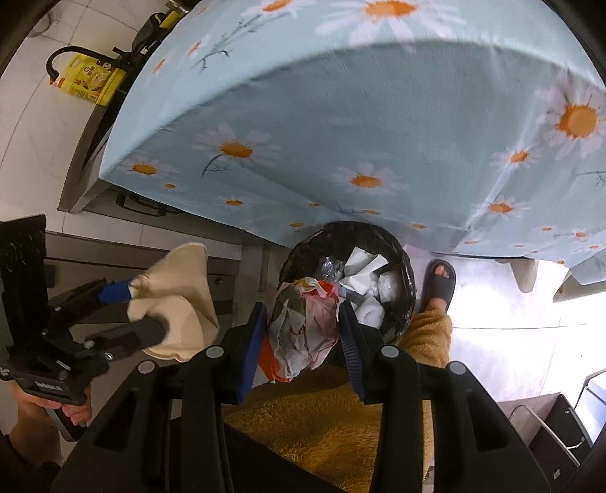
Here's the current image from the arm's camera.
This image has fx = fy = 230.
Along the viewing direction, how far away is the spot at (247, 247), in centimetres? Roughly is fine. ~114 centimetres.
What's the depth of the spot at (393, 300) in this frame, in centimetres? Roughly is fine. ~39 centimetres.
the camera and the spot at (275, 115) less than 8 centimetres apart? Nope.
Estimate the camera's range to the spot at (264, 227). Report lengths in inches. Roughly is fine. ~16 inches.
